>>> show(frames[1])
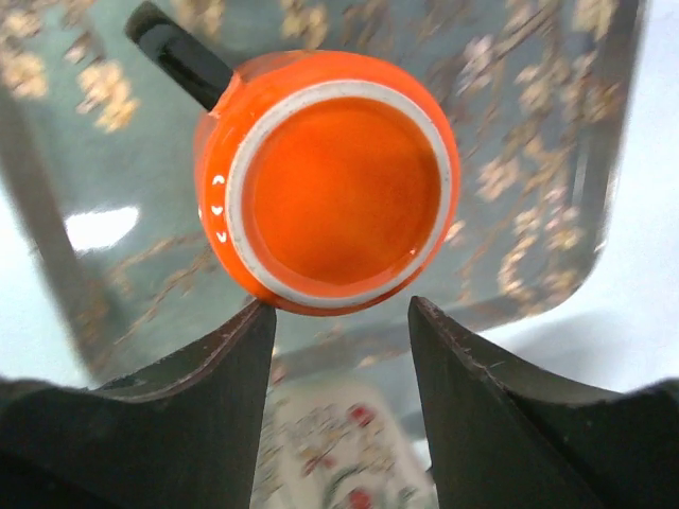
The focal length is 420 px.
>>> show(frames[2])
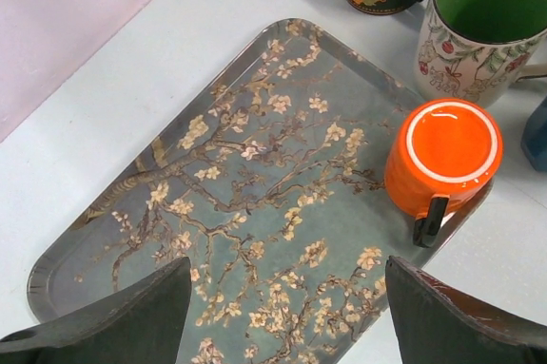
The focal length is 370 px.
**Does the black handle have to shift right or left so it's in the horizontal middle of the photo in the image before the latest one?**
Right

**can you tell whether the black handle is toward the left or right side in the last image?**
Right

